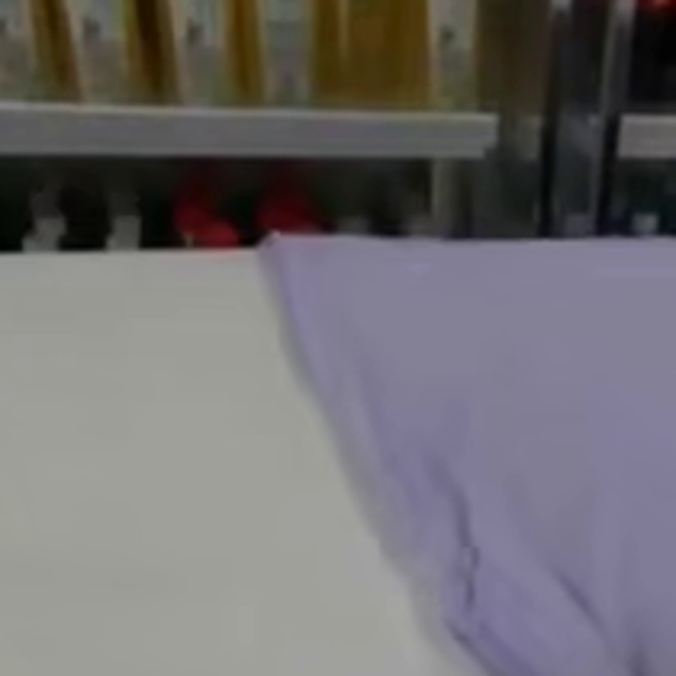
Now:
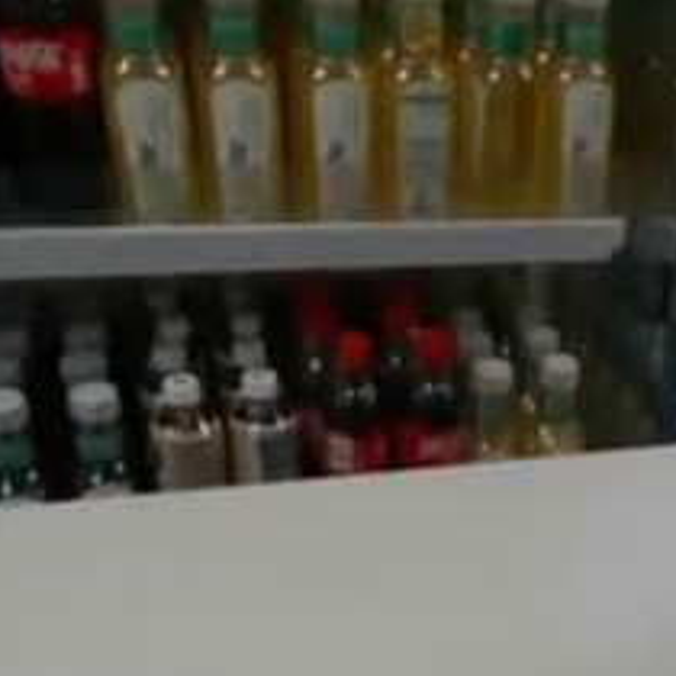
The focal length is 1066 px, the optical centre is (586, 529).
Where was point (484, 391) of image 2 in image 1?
hidden
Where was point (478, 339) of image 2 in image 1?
hidden
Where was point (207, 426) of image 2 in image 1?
hidden
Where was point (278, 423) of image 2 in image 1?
hidden
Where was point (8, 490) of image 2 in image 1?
out of view
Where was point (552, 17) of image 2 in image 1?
out of view
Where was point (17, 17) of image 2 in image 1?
out of view
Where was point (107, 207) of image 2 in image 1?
out of view
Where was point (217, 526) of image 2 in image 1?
out of view
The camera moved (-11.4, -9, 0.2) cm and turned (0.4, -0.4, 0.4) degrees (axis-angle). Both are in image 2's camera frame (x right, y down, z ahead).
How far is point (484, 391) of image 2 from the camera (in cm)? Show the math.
Match in image 1: hidden, so can't triangulate
Depth by eye ≈ 102.9 cm
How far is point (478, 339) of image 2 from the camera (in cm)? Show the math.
Match in image 1: hidden, so can't triangulate
Depth by eye ≈ 107.8 cm
